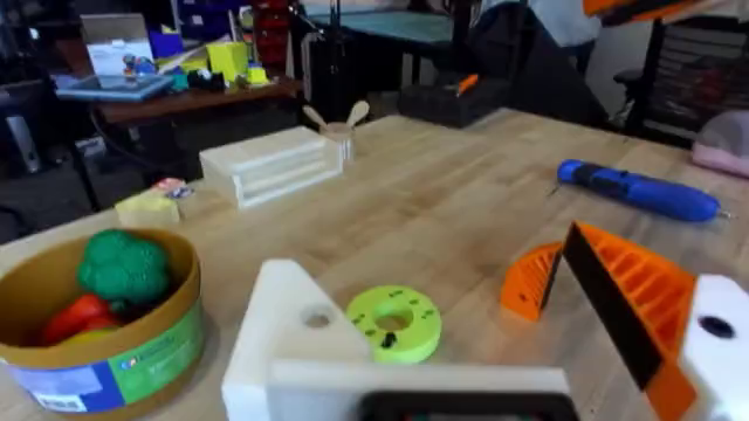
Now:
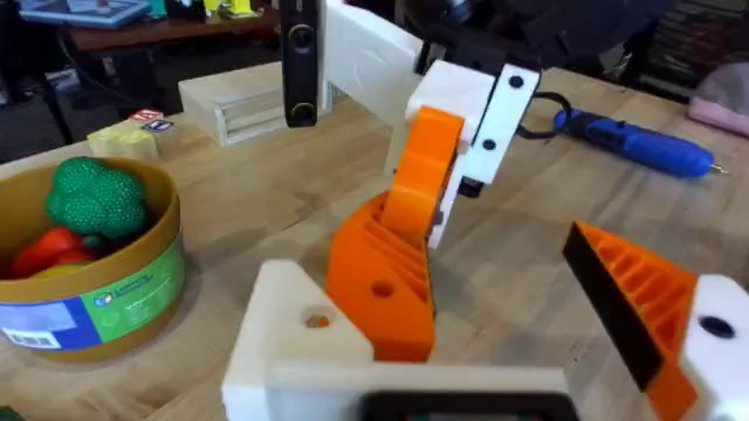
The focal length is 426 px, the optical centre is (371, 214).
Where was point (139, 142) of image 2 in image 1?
[163, 209]
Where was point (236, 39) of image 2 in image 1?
[253, 104]
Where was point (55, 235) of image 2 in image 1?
[84, 302]
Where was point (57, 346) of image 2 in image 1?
[83, 409]
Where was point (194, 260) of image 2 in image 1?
[213, 320]
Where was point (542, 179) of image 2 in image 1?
[549, 229]
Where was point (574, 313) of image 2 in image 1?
[587, 365]
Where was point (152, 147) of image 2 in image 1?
[175, 214]
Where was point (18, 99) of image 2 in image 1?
[48, 166]
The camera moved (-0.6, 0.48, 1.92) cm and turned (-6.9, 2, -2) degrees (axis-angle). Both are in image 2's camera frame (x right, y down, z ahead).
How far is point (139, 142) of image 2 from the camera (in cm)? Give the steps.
Match in image 1: (163, 209)
Lens distortion: small
With the camera's turn undone = (163, 209) rotated by (6.9, -2, 2) degrees = (143, 149)
Parallax in y = 149 - 142 = 7 px, too small to triangulate
Depth by eye ≈ 52.0 cm
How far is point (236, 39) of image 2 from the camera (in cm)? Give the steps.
Match in image 1: (253, 104)
Lens distortion: small
With the camera's turn undone = (253, 104) rotated by (6.9, -2, 2) degrees = (237, 41)
Parallax in y = 41 - 39 = 2 px, too small to triangulate
Depth by eye ≈ 354.7 cm
